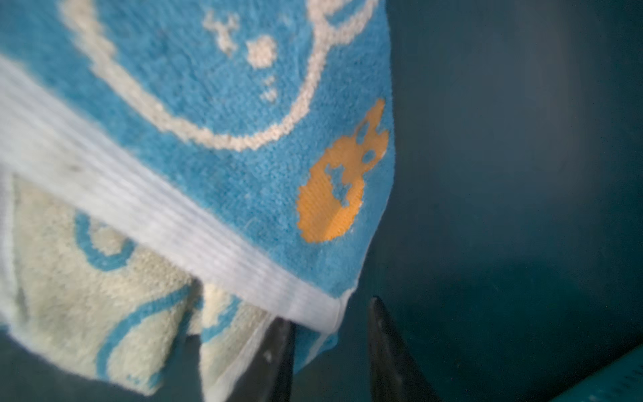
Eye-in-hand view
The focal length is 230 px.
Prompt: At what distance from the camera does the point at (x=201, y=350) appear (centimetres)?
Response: 8.2 centimetres

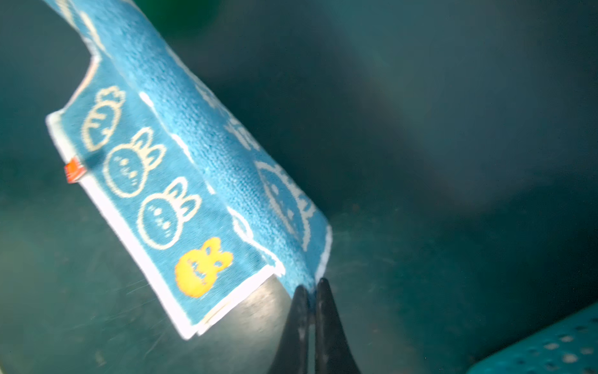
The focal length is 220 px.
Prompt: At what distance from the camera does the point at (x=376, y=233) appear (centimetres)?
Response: 18.0 centimetres

